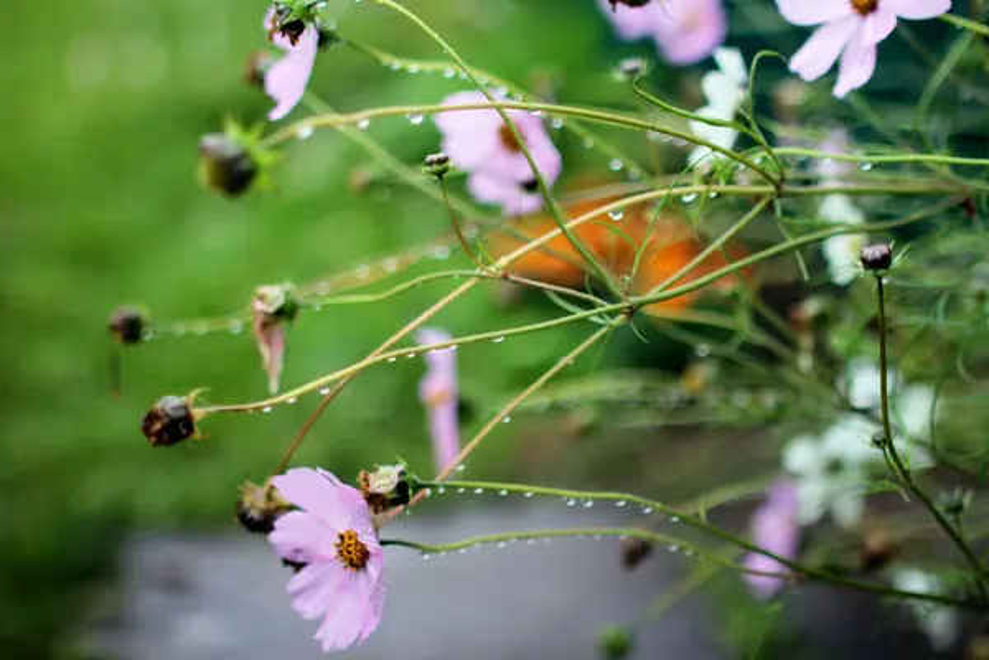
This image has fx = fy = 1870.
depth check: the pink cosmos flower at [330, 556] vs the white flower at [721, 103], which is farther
the white flower
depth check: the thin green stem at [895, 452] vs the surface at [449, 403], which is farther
the surface at [449, 403]
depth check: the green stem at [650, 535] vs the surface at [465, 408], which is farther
the surface at [465, 408]
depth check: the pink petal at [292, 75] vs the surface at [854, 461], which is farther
the surface at [854, 461]
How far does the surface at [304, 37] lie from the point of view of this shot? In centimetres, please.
70.7 centimetres
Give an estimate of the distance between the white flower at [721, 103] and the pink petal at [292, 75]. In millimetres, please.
200 millimetres
